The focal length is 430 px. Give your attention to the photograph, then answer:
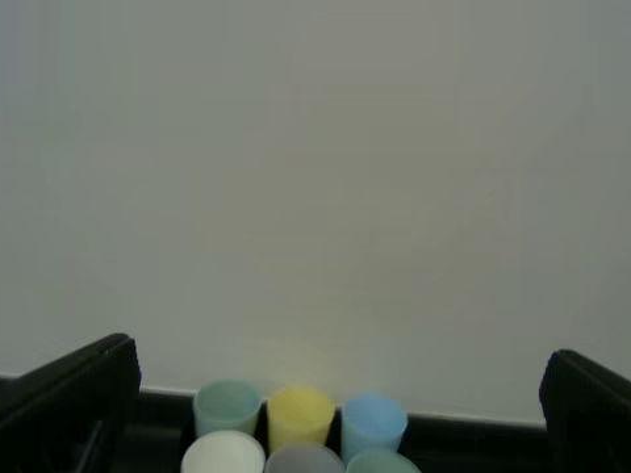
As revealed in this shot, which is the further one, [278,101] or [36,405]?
[278,101]

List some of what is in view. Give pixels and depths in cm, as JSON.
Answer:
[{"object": "white wall", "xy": [329, 171], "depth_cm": 45.7}]

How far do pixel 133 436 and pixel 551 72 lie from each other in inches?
24.85

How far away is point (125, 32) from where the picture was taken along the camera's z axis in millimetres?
419

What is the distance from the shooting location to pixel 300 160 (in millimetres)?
453

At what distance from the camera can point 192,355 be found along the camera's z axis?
51.9 centimetres

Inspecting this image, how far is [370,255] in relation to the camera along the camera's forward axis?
0.485m

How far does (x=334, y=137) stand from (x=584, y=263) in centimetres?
32.7

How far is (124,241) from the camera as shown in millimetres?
479

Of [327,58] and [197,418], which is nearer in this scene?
[327,58]

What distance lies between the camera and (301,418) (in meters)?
0.492

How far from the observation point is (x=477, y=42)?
0.421m

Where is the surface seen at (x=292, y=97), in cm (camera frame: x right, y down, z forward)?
(-2.3, -14.1, 43.5)

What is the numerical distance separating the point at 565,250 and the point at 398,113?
0.830 ft

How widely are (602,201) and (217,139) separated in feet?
1.406

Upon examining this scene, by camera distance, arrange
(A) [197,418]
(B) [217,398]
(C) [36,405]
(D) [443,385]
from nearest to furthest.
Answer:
(C) [36,405], (A) [197,418], (B) [217,398], (D) [443,385]

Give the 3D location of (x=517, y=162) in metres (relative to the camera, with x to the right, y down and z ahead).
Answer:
(0.217, -0.080, 0.456)

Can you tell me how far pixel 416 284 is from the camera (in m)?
0.496
